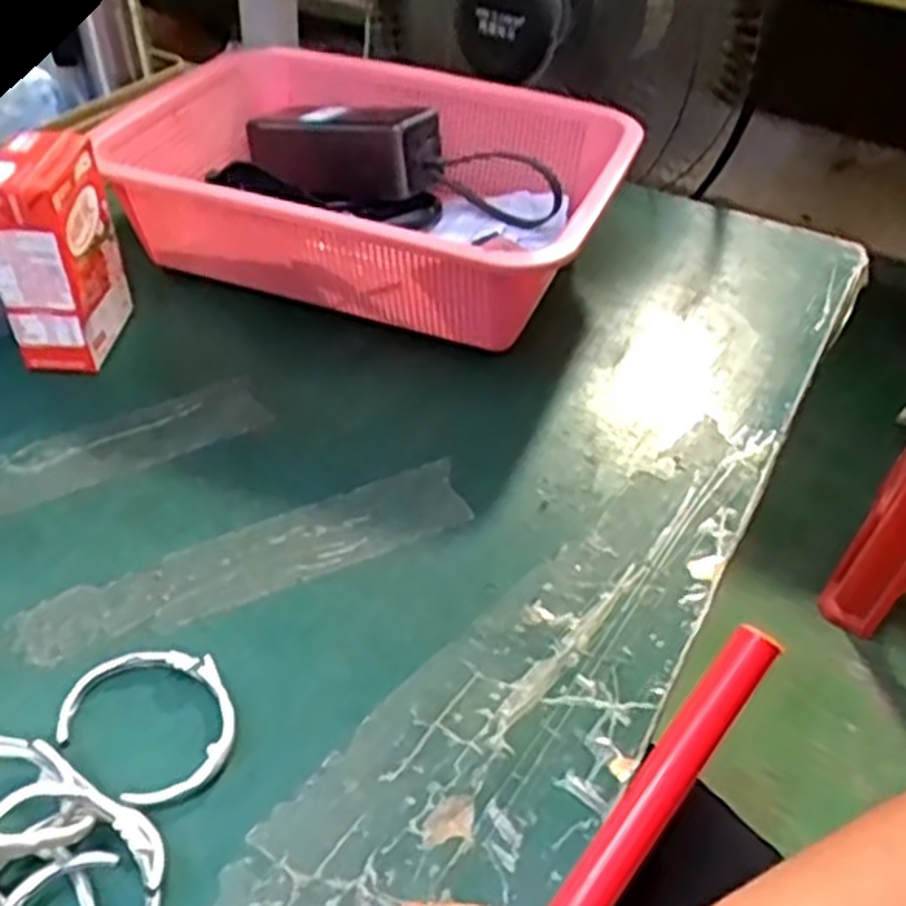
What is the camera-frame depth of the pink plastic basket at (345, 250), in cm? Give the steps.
Edge pixels: (95, 127), (588, 236)
Real span across the line of sight ≈ 32.4 cm
Span in pixels = √((588 − 95)² + (236 − 127)²) = 505 px
Focal length ≈ 920 px
Depth = focal length × real span ÷ span in pixels = 920 × 32.4 ÷ 505 = 59.0 cm
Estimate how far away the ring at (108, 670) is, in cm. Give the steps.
Edge pixels: (55, 728), (236, 728)
Real span across the line of sight ≈ 6.7 cm
Span in pixels = 236 − 55 = 181 px
Depth = focal length × real span ÷ span in pixels = 920 × 6.7 ÷ 181 = 34.1 cm
